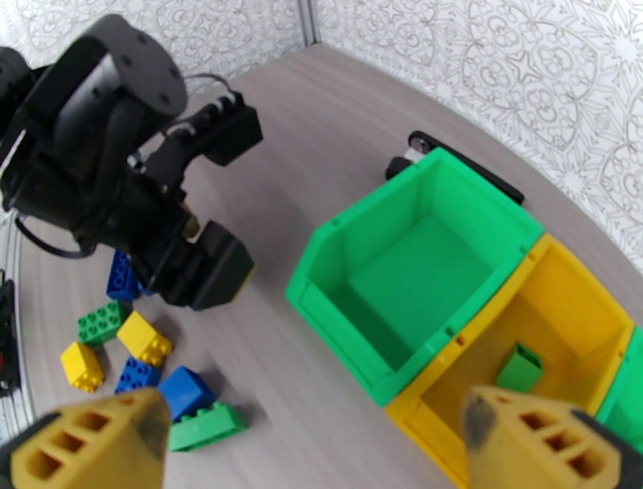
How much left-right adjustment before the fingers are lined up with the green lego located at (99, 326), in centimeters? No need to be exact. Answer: Maybe 23 cm left.
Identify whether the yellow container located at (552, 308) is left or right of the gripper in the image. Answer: Right for the yellow container located at (552, 308).
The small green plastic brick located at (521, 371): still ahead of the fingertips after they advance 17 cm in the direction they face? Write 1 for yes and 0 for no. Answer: 0
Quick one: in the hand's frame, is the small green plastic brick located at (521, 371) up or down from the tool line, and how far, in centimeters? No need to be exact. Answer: Go 10 cm down.
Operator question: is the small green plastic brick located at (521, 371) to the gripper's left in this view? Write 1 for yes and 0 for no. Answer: 0
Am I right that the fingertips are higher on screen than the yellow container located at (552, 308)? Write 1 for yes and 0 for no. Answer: 0.
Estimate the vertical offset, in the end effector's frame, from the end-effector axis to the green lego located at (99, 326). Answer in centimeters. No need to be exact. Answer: It's 12 cm down in the gripper's frame.
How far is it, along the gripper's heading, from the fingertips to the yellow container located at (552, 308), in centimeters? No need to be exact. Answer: I'd say 13 cm.
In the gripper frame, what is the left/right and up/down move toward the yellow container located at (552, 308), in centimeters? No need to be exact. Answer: You'd move 21 cm right and 7 cm down.
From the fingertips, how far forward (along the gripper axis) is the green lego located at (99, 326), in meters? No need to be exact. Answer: 0.16 m.
